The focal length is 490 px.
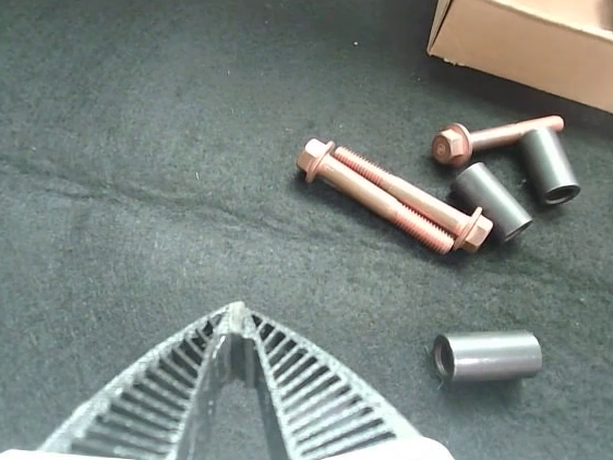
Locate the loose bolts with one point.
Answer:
[388, 197]

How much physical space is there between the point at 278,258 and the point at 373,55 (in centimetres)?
13.5

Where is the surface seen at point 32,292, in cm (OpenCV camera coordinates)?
(-10.0, 2.3, 17.6)

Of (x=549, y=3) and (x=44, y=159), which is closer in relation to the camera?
(x=44, y=159)

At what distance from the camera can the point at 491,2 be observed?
24.6 centimetres

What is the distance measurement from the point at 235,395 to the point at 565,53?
0.230 m

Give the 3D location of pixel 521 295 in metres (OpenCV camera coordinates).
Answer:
(0.091, 0.028, 0.216)

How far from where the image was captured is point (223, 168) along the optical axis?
217mm

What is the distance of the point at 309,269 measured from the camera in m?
0.201

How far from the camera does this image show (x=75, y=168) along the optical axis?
0.203m

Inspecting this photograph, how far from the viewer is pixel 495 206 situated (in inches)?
8.61

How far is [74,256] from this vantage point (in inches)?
7.28

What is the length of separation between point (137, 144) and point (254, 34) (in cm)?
9.2

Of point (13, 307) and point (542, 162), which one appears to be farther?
point (542, 162)

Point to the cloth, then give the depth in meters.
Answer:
(106, 143), 0.212 meters

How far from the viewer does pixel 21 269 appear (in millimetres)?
179

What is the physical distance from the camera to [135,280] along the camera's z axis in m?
0.185

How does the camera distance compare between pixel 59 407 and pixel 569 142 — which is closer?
pixel 59 407
